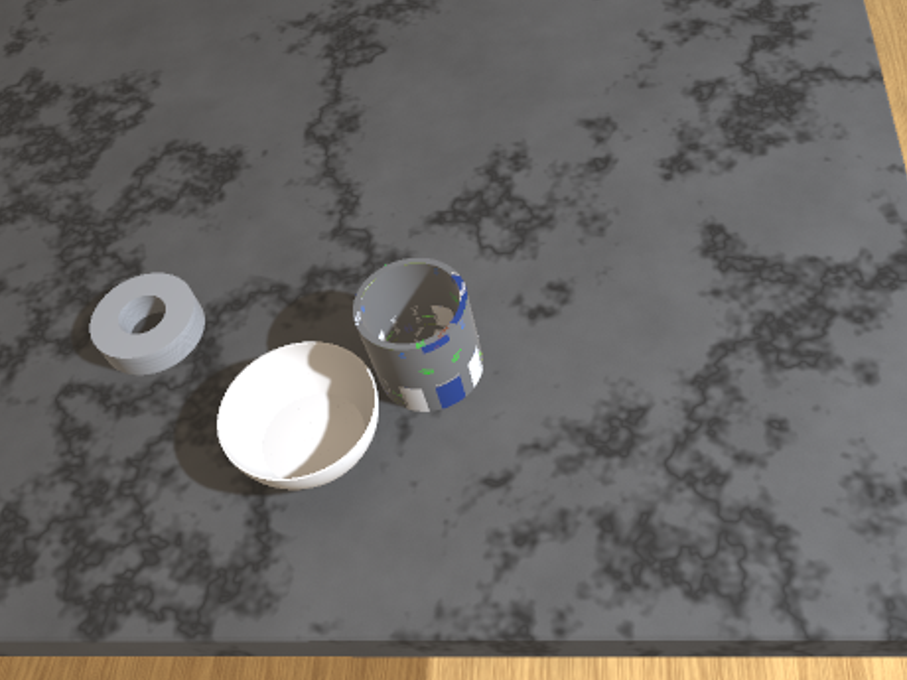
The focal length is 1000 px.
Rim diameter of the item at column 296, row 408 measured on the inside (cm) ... 9 centimeters
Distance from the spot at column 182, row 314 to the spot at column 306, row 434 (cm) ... 12 centimeters
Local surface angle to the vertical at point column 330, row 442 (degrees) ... 90 degrees
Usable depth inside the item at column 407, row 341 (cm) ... 6 centimeters
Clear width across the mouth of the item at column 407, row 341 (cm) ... 6 centimeters
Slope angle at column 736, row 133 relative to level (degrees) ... 0 degrees
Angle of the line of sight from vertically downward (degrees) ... 37 degrees
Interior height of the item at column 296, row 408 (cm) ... 3 centimeters
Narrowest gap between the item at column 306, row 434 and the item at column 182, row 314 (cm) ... 7 centimeters
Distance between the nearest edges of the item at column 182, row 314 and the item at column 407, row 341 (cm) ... 13 centimeters
